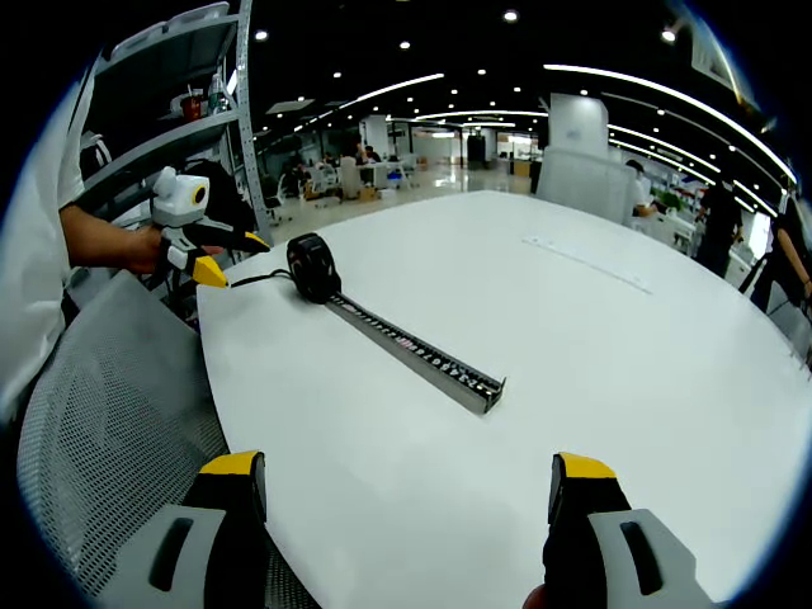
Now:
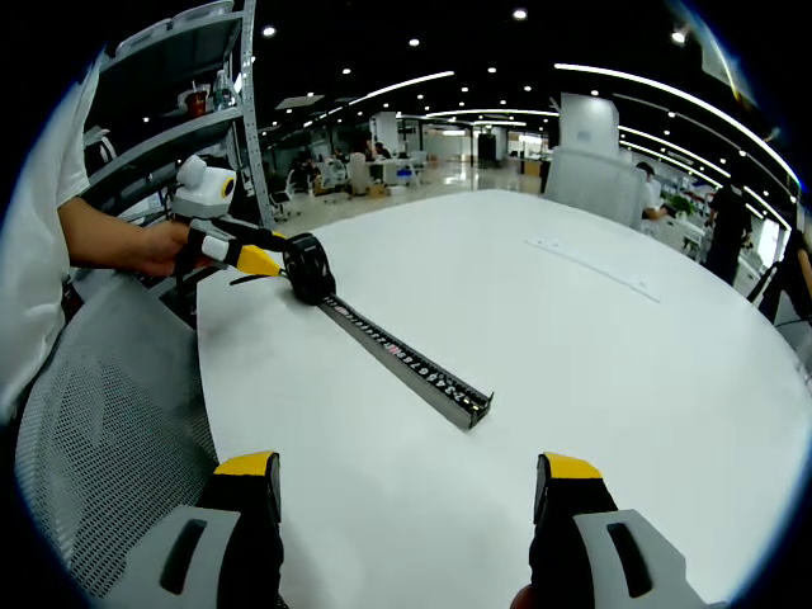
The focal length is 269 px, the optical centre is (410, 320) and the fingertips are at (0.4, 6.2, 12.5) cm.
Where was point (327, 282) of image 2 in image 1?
[333, 281]
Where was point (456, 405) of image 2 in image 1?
[470, 391]
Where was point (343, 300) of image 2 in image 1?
[349, 297]
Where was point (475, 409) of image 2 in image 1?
[488, 394]
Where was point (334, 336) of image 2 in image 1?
[342, 333]
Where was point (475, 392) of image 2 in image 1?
[487, 378]
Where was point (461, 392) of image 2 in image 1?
[474, 380]
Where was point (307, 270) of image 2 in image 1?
[314, 269]
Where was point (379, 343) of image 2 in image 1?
[390, 337]
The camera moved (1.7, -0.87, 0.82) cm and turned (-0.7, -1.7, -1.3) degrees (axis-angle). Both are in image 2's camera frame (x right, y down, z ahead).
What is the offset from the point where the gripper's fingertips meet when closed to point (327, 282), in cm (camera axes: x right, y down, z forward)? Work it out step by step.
In image 1: (333, 281)
Lens distortion: small
With the camera's turn undone = (333, 281) rotated by (0.7, 1.7, 1.3) degrees = (342, 276)
Parallax in x = 342 - 327 = 15 px
Pixels from centre = 342 - 410 = -68 px
Depth = (focal length * move right - pixels from centre * move ahead) / parallax = (269 * 1.7 - (-68) * 0.82) / 15 = (457.3 - (-55.76)) / 15 = 513.06 / 15 = 34.2 cm
Right of the camera ≈ -10.8 cm
Down from the camera ≈ -5.0 cm
Offset = (right, down, depth) - fingertips = (-10.8, -5.0, 34.2) - (0.4, 6.2, 12.5) = (-11.2, -11.2, 21.7) cm
Between the fingers? no
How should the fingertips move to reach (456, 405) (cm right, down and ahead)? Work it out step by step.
In image 1: (470, 391)
Lens distortion: small
With the camera's turn undone = (470, 391) rotated by (0.7, 1.7, 1.3) degrees = (477, 389)
Parallax in x = 477 - 456 = 21 px
Pixels from centre = 477 - 410 = 67 px
Depth = (focal length * move right - pixels from centre * move ahead) / parallax = (269 * 1.7 - 67 * 0.82) / 21 = (457.3 - 54.94) / 21 = 402.36 / 21 = 19.2 cm
Right of the camera ≈ 3.4 cm
Down from the camera ≈ 6.3 cm
Offset = (right, down, depth) - fingertips = (3.4, 6.3, 19.2) - (0.4, 6.2, 12.5) = (3.0, 0.1, 6.7) cm
Between the fingers? no
